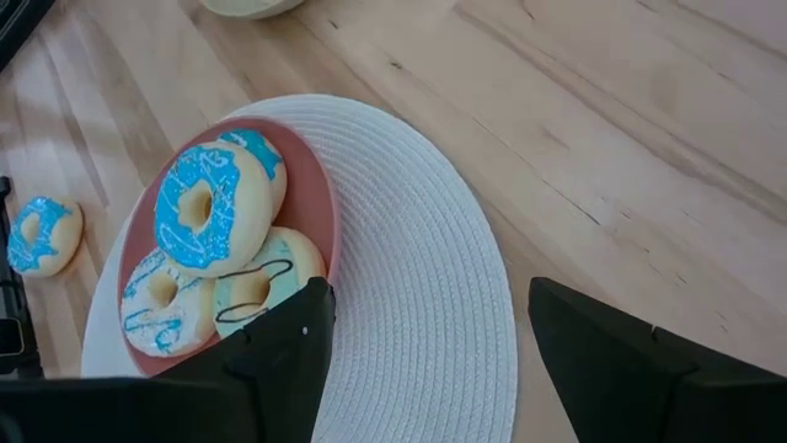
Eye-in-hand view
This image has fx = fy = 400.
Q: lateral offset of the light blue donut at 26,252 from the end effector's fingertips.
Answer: 36.1 centimeters left
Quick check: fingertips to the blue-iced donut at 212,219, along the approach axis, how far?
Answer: approximately 12.0 centimeters
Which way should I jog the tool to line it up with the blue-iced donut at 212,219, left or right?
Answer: left
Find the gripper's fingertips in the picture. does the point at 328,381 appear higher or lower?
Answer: lower
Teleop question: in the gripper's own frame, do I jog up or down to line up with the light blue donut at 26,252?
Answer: down
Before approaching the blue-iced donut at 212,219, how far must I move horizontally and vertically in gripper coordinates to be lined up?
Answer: 11.5 centimeters left, 2.2 centimeters down
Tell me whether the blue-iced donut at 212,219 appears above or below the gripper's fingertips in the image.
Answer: above
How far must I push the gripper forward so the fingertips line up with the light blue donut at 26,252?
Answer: approximately 24.7 centimeters
